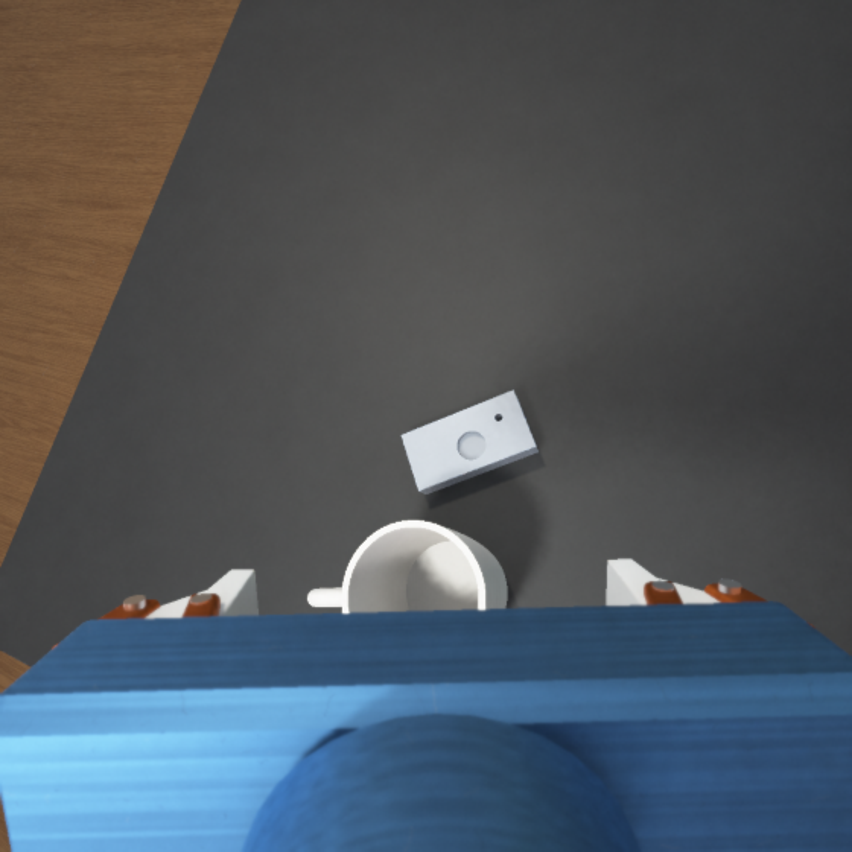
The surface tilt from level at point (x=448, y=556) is 0 deg.
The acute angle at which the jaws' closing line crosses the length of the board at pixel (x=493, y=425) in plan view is 16 deg.
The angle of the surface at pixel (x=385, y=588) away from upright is 2 deg.
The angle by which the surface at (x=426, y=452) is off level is 0 deg.
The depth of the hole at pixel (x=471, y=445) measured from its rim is 0.005 m.
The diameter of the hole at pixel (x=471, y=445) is 0.020 m.
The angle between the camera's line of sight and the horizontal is 68 deg.
